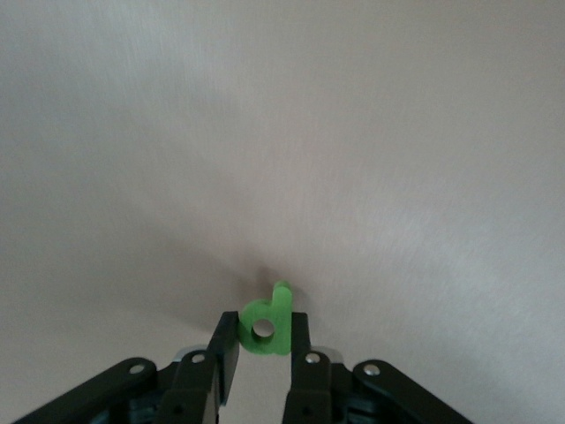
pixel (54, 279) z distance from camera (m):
0.16
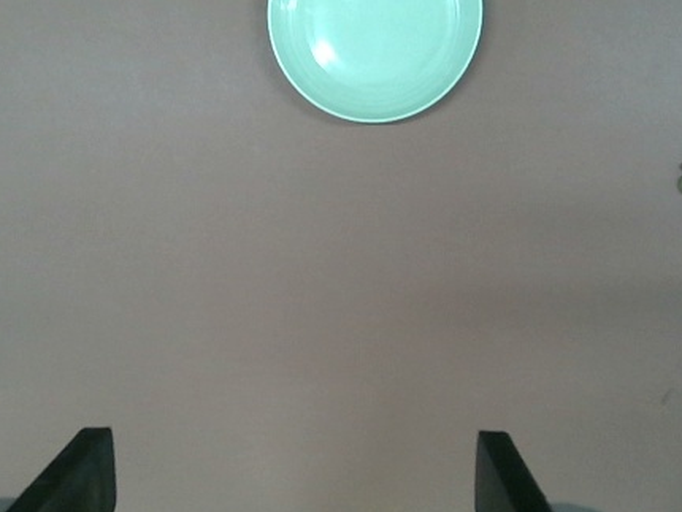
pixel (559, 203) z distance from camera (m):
0.62
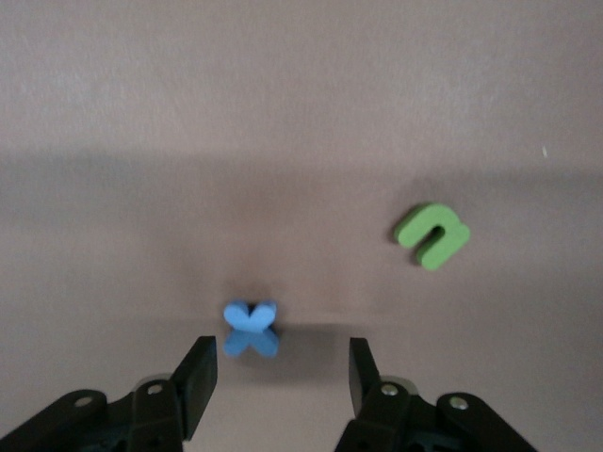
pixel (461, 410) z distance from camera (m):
0.10
